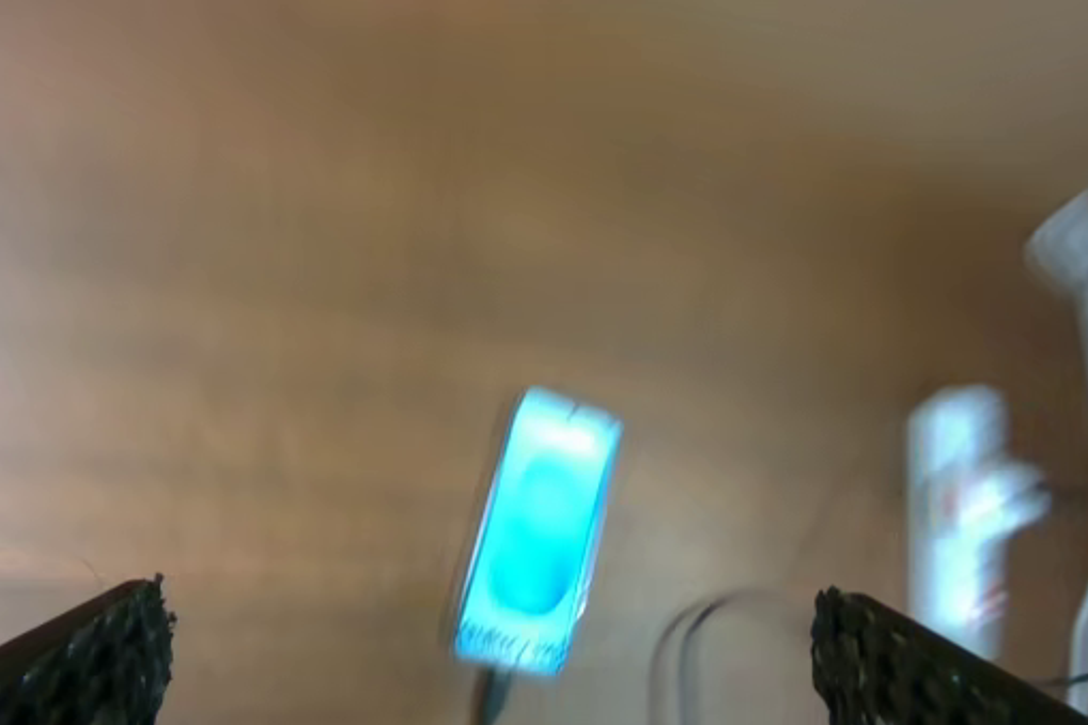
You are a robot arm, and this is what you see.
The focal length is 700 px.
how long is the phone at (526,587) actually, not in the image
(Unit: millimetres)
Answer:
160
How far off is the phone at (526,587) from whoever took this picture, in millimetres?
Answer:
397
